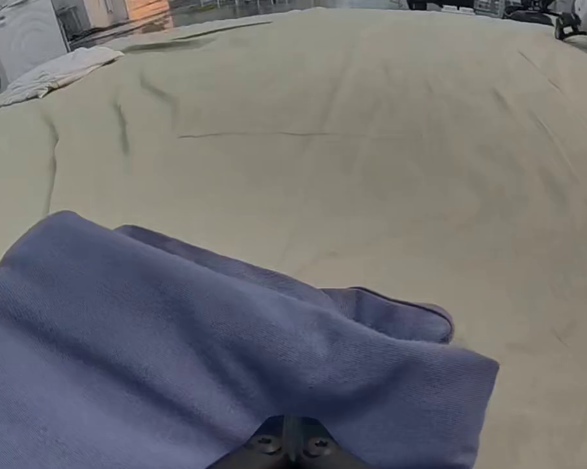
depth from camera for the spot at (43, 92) It's roughly 594 millimeters from the lens.
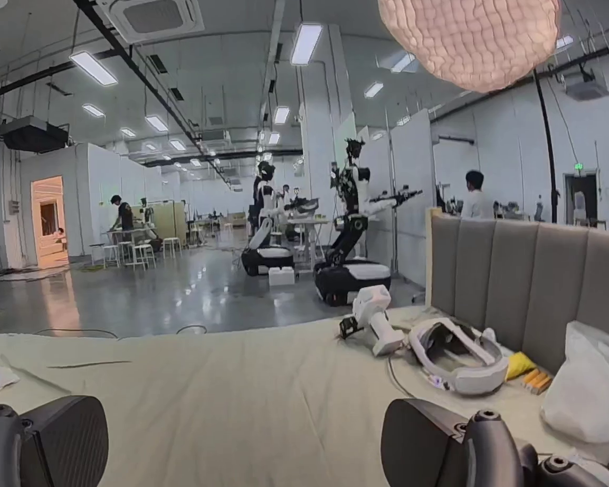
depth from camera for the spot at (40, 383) It's roughly 513 millimeters from the lens.
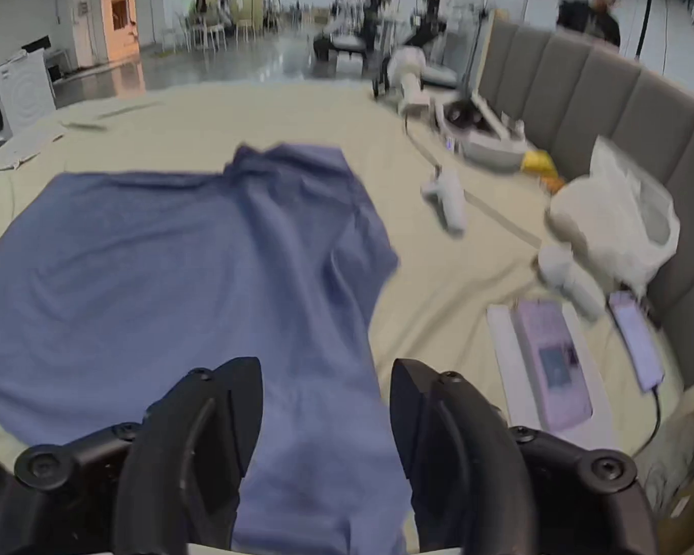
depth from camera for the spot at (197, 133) It's roughly 506 millimeters from the lens.
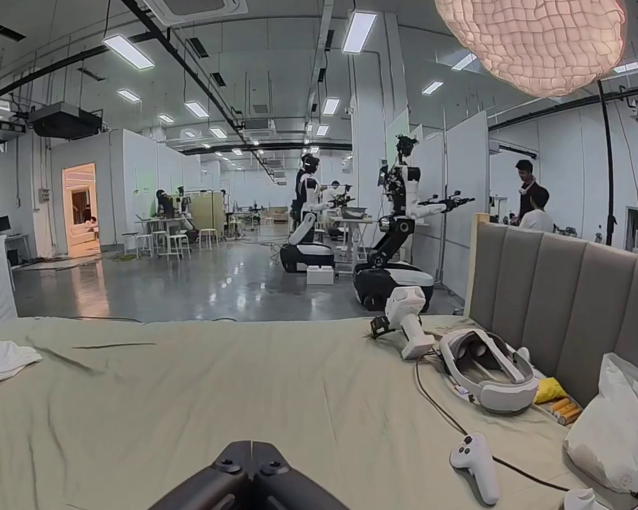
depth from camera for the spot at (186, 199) It's roughly 6338 millimeters from the lens.
